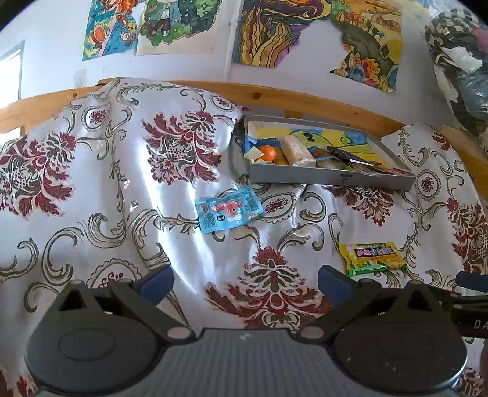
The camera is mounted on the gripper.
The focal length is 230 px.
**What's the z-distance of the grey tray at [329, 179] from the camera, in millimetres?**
367 mm.

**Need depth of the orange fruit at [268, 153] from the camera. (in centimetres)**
Roughly 37.5 cm from the viewpoint.

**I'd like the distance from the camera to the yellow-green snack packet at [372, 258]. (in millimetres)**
284 mm or so.

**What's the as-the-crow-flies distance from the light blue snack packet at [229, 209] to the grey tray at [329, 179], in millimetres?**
Straight line: 183 mm.

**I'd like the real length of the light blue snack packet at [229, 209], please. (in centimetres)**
8.9 cm, roughly.

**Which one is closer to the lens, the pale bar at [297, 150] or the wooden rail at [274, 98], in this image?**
Going with the pale bar.

